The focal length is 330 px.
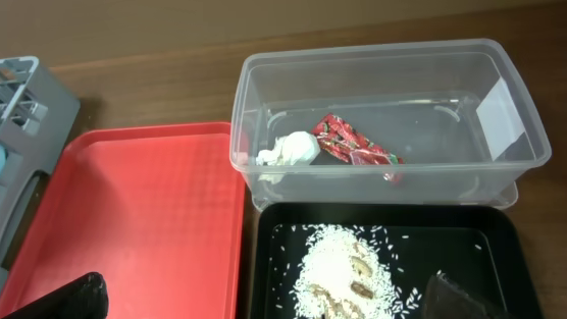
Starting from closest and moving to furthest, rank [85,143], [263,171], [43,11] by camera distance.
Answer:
[263,171] < [85,143] < [43,11]

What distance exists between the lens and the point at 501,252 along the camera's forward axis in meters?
0.359

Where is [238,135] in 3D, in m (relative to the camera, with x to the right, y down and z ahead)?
(-0.052, -0.028, 0.376)

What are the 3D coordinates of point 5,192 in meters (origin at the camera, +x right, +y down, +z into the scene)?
(-0.373, 0.044, 0.418)

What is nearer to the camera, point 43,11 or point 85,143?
point 85,143

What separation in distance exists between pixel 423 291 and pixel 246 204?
0.749 feet

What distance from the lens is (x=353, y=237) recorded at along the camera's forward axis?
1.289 feet

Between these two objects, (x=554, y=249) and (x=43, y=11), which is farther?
(x=43, y=11)

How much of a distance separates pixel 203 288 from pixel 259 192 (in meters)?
0.131

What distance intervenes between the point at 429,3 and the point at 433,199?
1.217 feet

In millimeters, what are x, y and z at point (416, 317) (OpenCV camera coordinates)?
(136, 162, 341)

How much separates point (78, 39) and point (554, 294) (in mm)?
808

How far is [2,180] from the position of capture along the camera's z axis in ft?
1.370

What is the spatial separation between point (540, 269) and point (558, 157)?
0.156 m

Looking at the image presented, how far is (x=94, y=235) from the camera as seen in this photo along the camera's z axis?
0.427 metres

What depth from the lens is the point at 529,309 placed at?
31.5cm

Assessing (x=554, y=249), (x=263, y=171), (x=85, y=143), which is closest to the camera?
(x=263, y=171)

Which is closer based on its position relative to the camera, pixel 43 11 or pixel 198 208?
pixel 198 208

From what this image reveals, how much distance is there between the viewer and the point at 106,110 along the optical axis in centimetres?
56.1

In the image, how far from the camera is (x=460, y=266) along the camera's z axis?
14.41 inches

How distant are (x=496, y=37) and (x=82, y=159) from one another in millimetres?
695

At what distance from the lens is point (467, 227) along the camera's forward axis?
0.387m

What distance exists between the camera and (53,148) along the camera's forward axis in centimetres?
50.3
